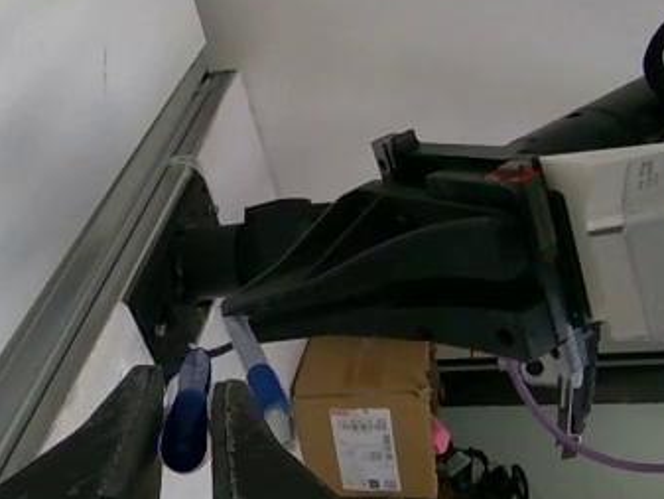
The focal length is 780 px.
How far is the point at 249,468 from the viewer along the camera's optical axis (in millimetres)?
92

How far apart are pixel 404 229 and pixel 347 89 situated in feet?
1.939

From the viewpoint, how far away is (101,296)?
54.9 centimetres

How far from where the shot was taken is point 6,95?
1.497 ft

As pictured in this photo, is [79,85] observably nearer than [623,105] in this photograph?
No

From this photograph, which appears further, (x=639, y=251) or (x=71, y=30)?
(x=71, y=30)

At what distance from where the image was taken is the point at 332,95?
2.884ft

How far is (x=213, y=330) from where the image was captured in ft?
2.405

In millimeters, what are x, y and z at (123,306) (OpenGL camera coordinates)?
(-155, -42, -560)

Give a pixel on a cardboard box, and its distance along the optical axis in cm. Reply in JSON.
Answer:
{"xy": [367, 413], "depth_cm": 95.4}

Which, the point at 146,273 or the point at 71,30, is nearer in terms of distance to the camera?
the point at 71,30

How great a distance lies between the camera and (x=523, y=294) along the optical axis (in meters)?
0.272

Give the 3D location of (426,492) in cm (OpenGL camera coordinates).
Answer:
(11.8, -30.7, -98.7)

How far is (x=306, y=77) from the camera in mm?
872

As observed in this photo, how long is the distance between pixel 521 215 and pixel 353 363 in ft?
2.483

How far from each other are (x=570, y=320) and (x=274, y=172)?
695 mm

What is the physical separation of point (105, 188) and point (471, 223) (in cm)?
37.7

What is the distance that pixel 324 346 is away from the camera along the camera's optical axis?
1.047 m
